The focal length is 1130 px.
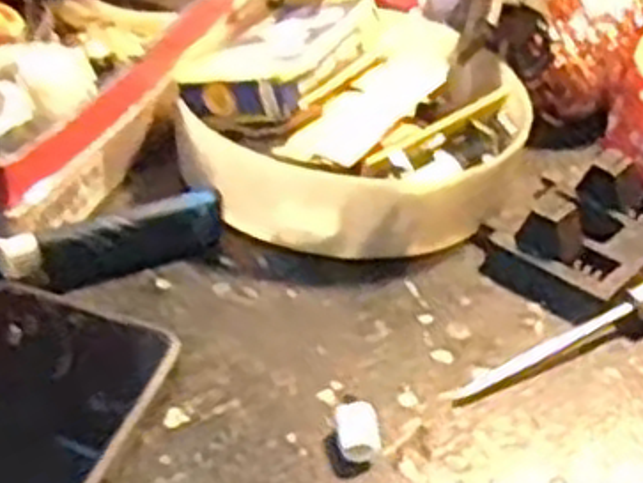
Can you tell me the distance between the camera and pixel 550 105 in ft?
1.563

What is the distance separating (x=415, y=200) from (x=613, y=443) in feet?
0.349

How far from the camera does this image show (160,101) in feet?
1.457

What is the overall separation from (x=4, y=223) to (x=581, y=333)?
0.200m

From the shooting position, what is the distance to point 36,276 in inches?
15.14

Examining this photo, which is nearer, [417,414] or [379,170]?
[417,414]

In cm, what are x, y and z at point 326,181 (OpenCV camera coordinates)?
(0.2, -2.1, 39.2)

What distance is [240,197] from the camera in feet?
1.348

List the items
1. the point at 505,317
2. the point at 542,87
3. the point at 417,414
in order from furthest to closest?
the point at 542,87, the point at 505,317, the point at 417,414

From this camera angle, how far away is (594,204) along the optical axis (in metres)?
0.427

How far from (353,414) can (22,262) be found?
0.127m

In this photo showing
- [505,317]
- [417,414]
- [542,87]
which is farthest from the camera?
[542,87]

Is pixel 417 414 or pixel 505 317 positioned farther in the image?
pixel 505 317

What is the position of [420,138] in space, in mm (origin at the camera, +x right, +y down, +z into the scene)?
(35, -37, 405)

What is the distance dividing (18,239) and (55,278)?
0.019 metres

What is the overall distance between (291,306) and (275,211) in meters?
0.035

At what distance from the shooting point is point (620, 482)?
0.341m

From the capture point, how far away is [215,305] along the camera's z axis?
395mm

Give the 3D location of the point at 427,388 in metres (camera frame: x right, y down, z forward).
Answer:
(0.034, 0.047, 0.367)

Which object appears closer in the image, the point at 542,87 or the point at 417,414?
the point at 417,414

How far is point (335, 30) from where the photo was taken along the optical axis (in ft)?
1.433

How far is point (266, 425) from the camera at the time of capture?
0.353 m

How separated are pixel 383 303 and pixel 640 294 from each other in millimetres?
86
